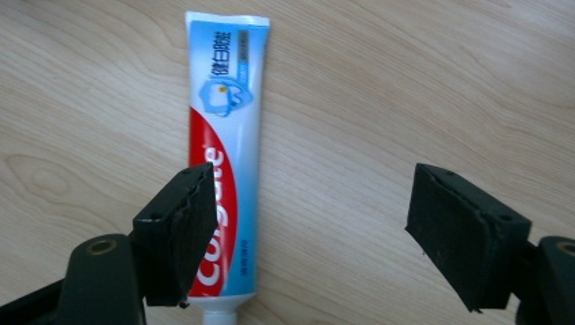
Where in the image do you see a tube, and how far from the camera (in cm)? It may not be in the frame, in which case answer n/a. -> (225, 136), 16.7 cm
